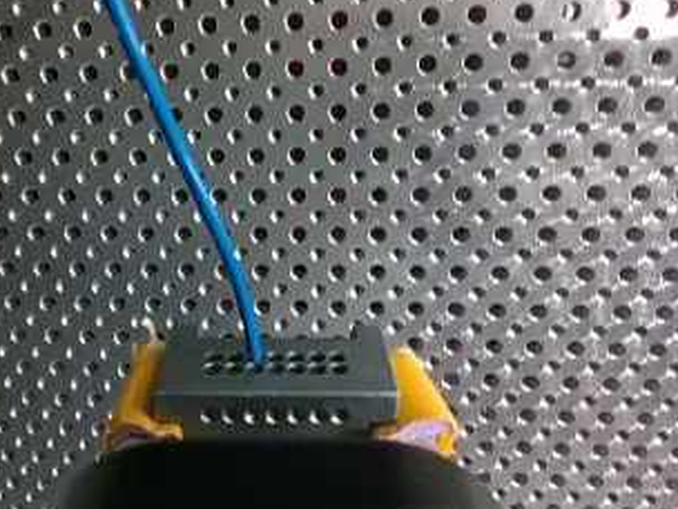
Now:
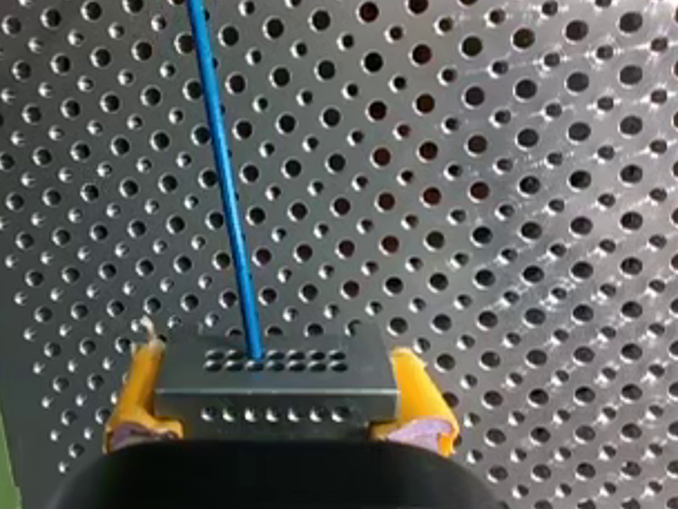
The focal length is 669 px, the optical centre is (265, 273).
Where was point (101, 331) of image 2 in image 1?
[32, 322]
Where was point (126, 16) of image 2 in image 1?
[75, 40]
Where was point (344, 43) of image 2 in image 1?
[276, 90]
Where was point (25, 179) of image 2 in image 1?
out of view
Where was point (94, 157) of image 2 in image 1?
[37, 164]
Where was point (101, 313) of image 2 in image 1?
[33, 306]
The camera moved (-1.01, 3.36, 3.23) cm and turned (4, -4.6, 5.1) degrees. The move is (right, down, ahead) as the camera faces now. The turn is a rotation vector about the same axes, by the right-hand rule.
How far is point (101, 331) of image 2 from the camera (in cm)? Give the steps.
Same point in image 1: (32, 322)
Lens distortion: small
With the camera's turn undone = (32, 322) rotated by (-4, 4.6, -5.1) degrees = (96, 385)
Parallax in y = 385 - 331 = 54 px
Pixels from centre = 385 - 273 = 112 px
Depth = (focal length * move down - pixels from centre * move ahead) / parallax = (669 * 3.36 - 112 * 3.23) / 54 = (2247.84 - 361.76) / 54 = 1886.08 / 54 = 34.9 cm
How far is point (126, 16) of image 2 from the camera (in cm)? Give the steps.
Same point in image 1: (75, 40)
Lens distortion: small
With the camera's turn undone = (75, 40) rotated by (-4, 4.6, -5.1) degrees = (118, 110)
Parallax in y = 110 - 16 = 94 px
Pixels from centre = 110 - 273 = -163 px
Depth = (focal length * move down - pixels from centre * move ahead) / parallax = (669 * 3.36 - (-163) * 3.23) / 94 = (2247.84 - (-526.49)) / 94 = 2774.33 / 94 = 29.5 cm
